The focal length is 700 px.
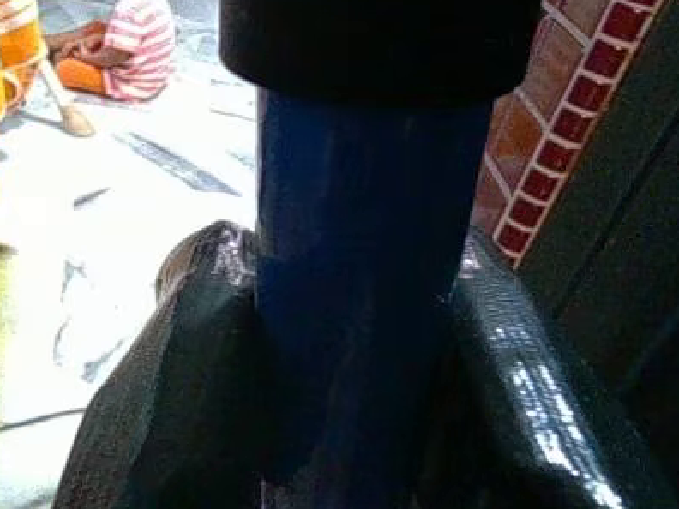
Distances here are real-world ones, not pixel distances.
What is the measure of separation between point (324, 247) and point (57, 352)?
107.8 cm

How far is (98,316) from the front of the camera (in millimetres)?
1113

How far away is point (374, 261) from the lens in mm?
62

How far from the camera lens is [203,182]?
147.2 centimetres

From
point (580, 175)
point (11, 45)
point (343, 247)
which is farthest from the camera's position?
point (11, 45)

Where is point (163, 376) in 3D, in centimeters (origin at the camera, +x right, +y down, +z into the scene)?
(-1.6, 1.1, 6.2)

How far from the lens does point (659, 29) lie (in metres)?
0.35

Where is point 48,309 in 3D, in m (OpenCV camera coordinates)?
(-0.474, 0.090, 1.096)

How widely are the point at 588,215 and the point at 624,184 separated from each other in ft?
0.09

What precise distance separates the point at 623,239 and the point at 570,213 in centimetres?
3.3

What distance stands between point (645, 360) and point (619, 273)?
0.07 m

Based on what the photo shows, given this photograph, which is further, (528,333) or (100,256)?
(100,256)

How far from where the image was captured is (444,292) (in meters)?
0.07

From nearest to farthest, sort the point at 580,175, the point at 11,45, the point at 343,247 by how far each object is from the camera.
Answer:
the point at 343,247
the point at 580,175
the point at 11,45

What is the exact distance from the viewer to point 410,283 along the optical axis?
0.211 ft

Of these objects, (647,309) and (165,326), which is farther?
(647,309)

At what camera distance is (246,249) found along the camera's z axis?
0.272 ft

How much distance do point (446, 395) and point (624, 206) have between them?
36.2 centimetres

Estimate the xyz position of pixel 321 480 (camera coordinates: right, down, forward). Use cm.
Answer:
(-0.2, 2.5, 8.0)

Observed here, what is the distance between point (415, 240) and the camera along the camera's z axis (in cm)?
6.2

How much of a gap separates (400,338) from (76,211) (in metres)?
1.33

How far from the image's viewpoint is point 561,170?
400 mm

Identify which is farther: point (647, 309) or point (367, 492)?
point (647, 309)
